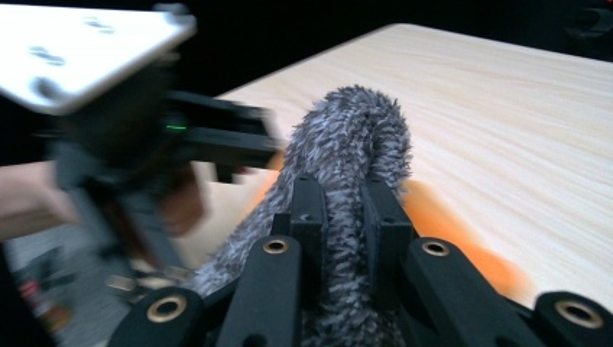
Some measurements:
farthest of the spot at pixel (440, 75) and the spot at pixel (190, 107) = The spot at pixel (440, 75)
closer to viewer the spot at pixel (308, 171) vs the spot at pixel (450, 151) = The spot at pixel (308, 171)
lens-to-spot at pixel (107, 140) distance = 5.6 in
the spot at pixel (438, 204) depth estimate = 10.9 in
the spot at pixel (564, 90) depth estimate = 14.7 in
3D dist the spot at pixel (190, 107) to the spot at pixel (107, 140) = 1.8 in
